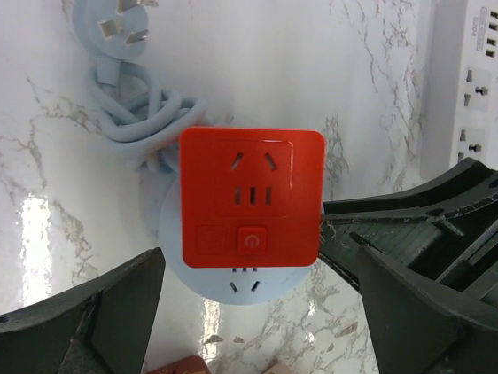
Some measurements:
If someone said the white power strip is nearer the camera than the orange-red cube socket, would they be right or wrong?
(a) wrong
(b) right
(a) wrong
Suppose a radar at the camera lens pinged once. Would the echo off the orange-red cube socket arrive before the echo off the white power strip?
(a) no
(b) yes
(b) yes
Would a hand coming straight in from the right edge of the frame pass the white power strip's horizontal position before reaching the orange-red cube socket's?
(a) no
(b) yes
(b) yes
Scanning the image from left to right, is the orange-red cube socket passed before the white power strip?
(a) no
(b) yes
(b) yes
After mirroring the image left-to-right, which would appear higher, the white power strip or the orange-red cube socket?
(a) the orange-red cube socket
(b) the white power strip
(b) the white power strip
